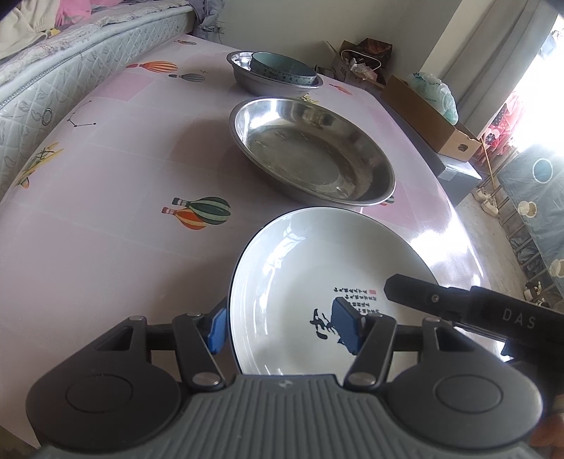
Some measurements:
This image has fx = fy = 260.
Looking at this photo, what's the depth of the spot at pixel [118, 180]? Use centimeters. approx. 19.9 cm
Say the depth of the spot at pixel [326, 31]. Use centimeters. approx. 141.7 cm
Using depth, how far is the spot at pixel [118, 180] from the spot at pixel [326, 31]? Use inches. approx. 76.1 in
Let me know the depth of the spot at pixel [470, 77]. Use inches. approx. 38.5 in
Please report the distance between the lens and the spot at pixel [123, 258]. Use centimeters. approx. 16.4 cm
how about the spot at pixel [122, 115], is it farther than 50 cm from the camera no
